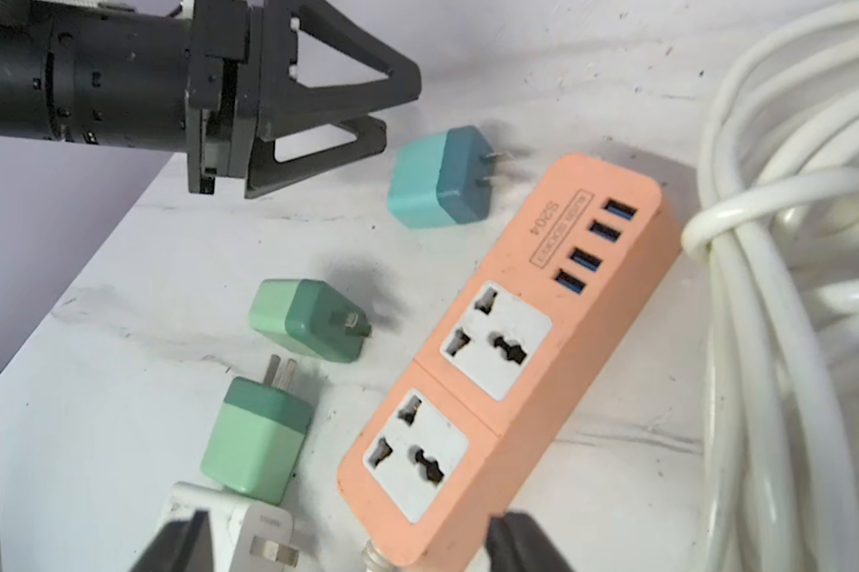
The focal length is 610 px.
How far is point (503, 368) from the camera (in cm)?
22.2
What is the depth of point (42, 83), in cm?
24.3
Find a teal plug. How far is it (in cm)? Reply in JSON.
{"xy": [438, 194], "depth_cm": 28.9}
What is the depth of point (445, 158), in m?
0.30
